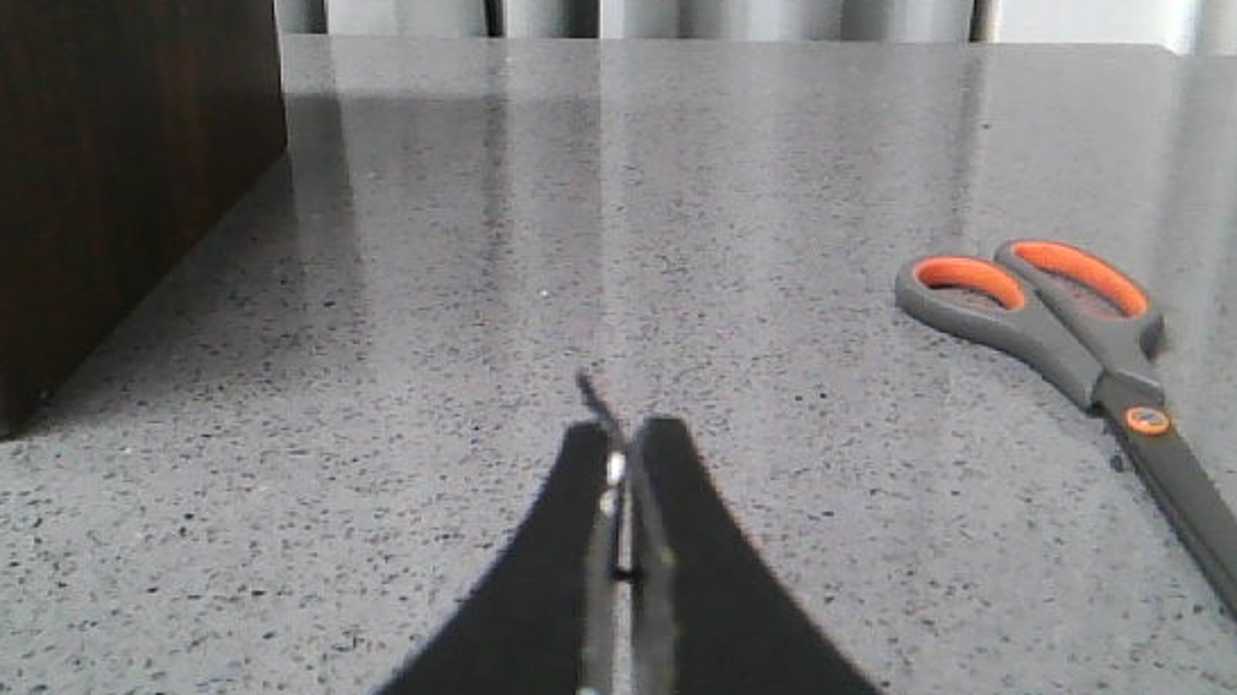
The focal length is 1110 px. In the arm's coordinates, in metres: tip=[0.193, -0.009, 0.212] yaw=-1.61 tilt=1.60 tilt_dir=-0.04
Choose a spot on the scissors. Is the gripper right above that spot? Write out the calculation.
Scissors: at (1102, 390)
Going straight down, the gripper lands: below the image
Offset right in the image ≈ 0.128 m
Offset up in the image ≈ 0.178 m
Image right, in the arm's axes = (cos(yaw), sin(yaw)) = (cos(-1.61), sin(-1.61)) = (-0.039, -0.999)
Image up, in the arm's axes = (-sin(yaw), cos(yaw)) = (0.999, -0.039)
Move = offset right * image right + offset up * image up = 0.128 * (-0.039, -0.999) + 0.178 * (0.999, -0.039) = (0.173, -0.135) m
Goal = tip + move = (0.193, -0.009) + (0.173, -0.135) = (0.366, -0.144) m
Distance to move = sqrt(0.173^2 + (-0.135)^2) = 0.219 m
Lined up (within 0.02 m)? 0.219 >= 0.02, so no
